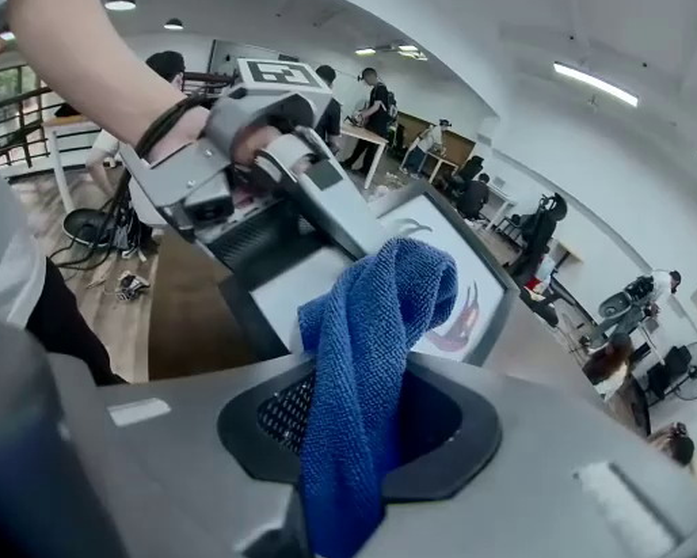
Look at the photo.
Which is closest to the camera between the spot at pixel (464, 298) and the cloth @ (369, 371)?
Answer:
the cloth @ (369, 371)
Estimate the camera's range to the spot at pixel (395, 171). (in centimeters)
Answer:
394.9 centimeters
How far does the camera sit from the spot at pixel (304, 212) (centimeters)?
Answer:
13.1 centimeters
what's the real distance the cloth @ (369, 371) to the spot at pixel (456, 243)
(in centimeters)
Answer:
14.5 centimeters
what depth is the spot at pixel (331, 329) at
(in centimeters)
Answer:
7.7 centimeters
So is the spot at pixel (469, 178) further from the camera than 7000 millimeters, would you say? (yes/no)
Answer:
no
